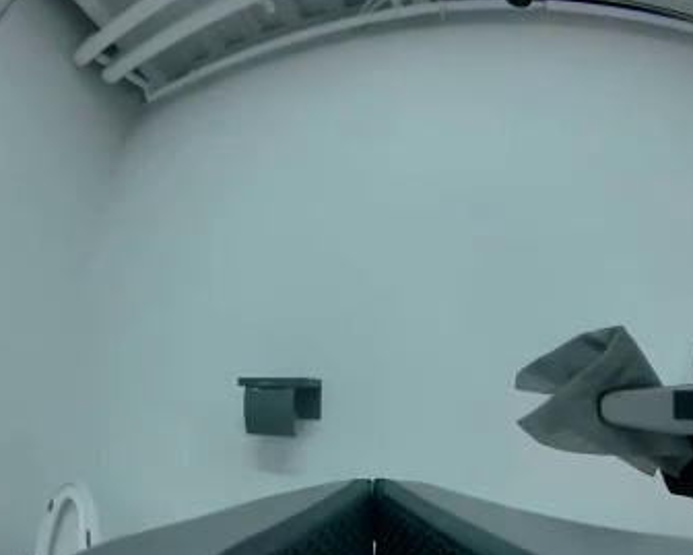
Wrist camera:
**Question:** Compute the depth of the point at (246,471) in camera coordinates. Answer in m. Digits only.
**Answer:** 0.775

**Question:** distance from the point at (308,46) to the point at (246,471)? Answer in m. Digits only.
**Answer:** 1.891

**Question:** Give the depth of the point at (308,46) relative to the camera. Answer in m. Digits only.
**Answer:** 1.473

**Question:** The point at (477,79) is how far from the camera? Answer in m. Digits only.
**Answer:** 1.074

